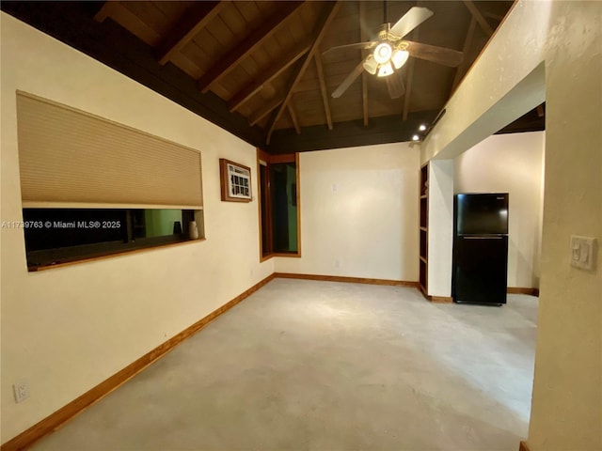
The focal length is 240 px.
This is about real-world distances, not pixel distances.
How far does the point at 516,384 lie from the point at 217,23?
13.3 ft

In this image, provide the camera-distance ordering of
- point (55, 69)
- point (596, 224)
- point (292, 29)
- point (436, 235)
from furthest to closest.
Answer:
point (436, 235)
point (292, 29)
point (55, 69)
point (596, 224)

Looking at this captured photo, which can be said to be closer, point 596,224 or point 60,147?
point 596,224

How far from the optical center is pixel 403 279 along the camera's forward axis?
418cm

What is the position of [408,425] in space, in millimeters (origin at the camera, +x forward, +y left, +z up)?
(1485, -670, -1243)

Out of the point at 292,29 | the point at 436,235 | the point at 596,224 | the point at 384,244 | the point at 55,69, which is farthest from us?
the point at 384,244

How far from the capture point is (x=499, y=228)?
10.3 feet

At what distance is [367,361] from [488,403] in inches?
33.4

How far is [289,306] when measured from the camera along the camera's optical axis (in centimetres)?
337

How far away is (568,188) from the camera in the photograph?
0.97 metres

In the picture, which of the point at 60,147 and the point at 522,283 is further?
the point at 522,283

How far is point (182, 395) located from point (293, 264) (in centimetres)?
316

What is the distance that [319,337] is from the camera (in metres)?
2.52

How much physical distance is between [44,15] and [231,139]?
206cm

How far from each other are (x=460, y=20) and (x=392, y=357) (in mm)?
3647

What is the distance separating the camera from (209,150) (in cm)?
298

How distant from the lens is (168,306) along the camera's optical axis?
7.77 feet

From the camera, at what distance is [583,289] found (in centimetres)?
90

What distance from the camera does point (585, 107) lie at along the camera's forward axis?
2.89 ft

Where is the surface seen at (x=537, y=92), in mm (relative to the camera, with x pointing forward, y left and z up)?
(1380, -1366, 769)

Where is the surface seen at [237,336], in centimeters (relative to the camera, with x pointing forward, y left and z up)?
(258, 69, -120)

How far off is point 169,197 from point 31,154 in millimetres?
1020

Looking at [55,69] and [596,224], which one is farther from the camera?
[55,69]
